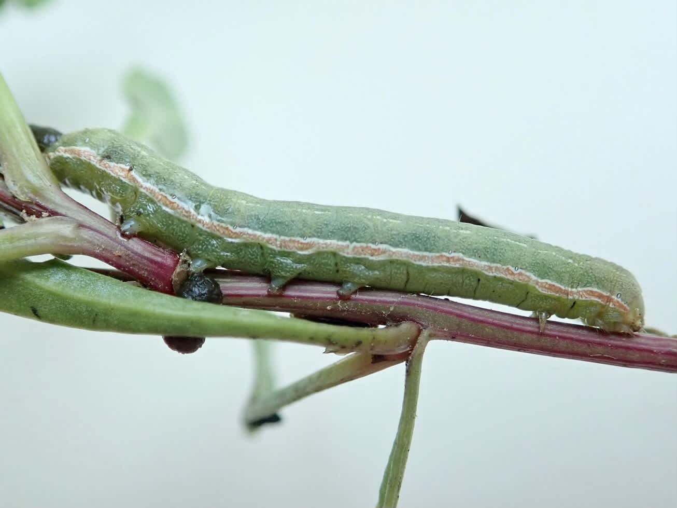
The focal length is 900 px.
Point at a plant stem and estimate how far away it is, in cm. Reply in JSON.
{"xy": [320, 383], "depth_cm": 4.2}
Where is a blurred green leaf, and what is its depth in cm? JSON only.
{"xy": [154, 113], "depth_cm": 5.5}
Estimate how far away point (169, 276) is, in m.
0.040
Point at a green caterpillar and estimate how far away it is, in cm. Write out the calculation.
Pixel: (339, 238)
Endpoints: (51, 165), (639, 307)
Span in the image = sqrt((639 - 51)**2 + (307 - 165)**2) = 605 px
Real span ~ 3.0 cm
Depth = focal length * real span / span in the image = 900 * 3.0 / 605 = 4.5 cm
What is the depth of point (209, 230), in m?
0.043
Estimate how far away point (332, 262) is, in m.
0.043
